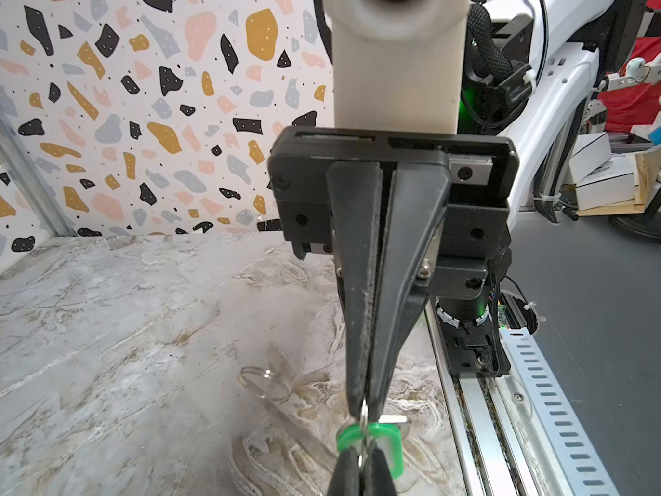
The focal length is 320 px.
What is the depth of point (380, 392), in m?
0.095
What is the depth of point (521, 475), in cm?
29.9
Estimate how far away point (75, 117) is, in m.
0.583
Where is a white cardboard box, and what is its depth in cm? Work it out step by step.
Location: (605, 188)
Opposite edges: (601, 166), (609, 204)
Span in the image = sqrt((609 - 601)^2 + (204 - 166)^2) = 39 px
Actual span ≈ 7.3 cm
Distance = focal length * actual span / span in the image = 320 * 7.3 / 39 = 59.9 cm
